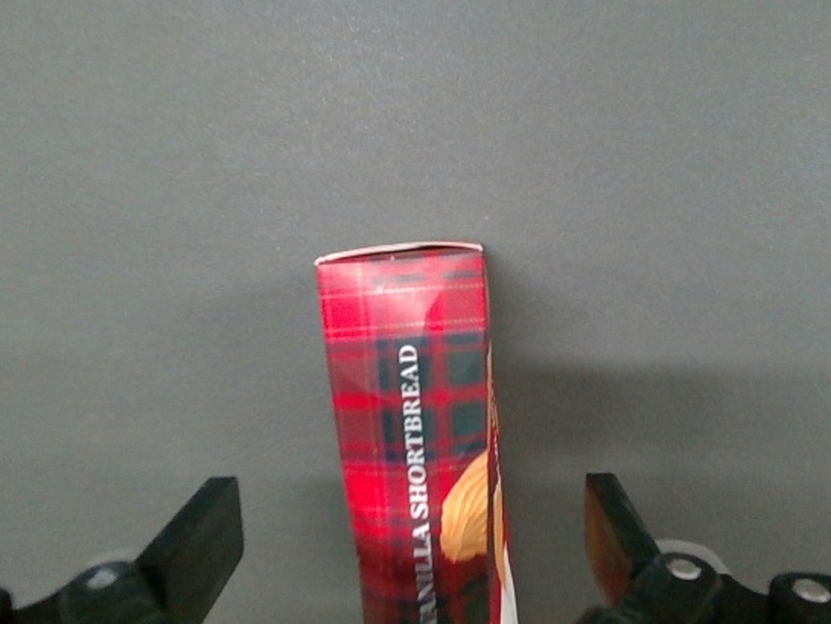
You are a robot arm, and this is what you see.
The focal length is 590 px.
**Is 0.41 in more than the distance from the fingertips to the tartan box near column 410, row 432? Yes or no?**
No.

